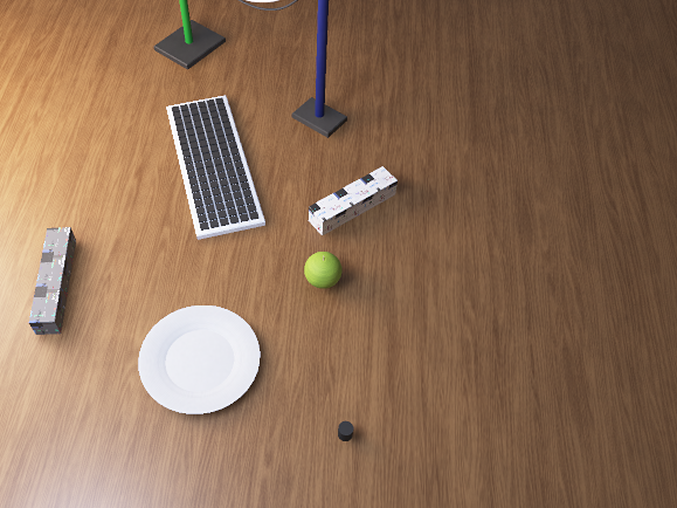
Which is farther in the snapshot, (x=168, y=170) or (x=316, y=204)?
(x=168, y=170)

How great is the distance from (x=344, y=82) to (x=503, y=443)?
2.768 feet

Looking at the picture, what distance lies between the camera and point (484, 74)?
162.1 cm

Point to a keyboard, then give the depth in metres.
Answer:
(214, 167), 1.411 metres

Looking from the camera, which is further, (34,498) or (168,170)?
(168,170)

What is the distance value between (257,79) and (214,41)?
15.1 centimetres

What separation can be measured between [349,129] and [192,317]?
542 mm

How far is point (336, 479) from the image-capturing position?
1076 millimetres

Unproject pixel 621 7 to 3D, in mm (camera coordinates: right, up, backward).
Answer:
(662, 579, -1776)

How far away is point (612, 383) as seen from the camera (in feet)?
3.920

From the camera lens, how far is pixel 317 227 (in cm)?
134.0

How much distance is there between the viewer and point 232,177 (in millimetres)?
1398

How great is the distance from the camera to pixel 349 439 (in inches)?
43.64

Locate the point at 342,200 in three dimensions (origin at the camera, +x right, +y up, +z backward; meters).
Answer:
(0.005, 0.098, -1.338)

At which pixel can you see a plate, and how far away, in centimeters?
[199, 359], 117.5 centimeters

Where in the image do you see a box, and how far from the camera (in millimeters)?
(352, 200), 1339 millimeters

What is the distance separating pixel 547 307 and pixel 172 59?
3.155 ft

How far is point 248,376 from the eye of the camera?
1152 mm

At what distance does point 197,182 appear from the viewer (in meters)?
1.383

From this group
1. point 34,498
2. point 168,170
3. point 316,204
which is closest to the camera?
point 34,498
